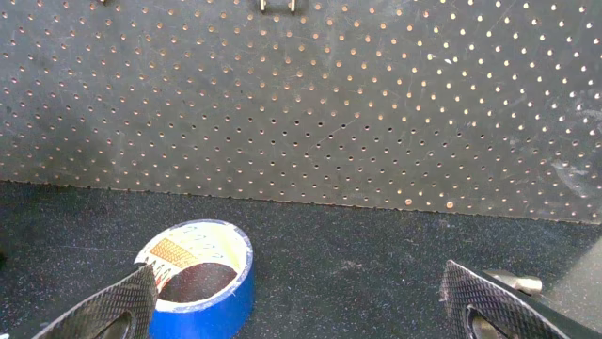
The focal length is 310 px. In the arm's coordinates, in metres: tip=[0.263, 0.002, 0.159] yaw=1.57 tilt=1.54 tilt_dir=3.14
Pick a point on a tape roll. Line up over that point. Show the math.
Tape roll: pixel (200, 276)
Going straight down, the gripper lands: below the picture
Offset right in the picture: about -0.083 m
Offset up in the picture: about 0.124 m
Picture right, in the arm's axes = (cos(yaw), sin(yaw)) = (cos(1.57), sin(1.57)) = (0.001, 1.000)
Picture up, in the arm's axes = (-sin(yaw), cos(yaw)) = (-1.000, 0.001)
Move = offset right * picture right + offset up * picture up = -0.083 * (0.001, 1.000) + 0.124 * (-1.000, 0.001) = (-0.124, -0.083) m
New position = tip + move = (0.263, 0.002) + (-0.124, -0.083) = (0.139, -0.081) m
Distance to move = sqrt((-0.124)^2 + (-0.083)^2) = 0.149 m
Lined up already (within 0.02 m)? 0.149 >= 0.02, so no
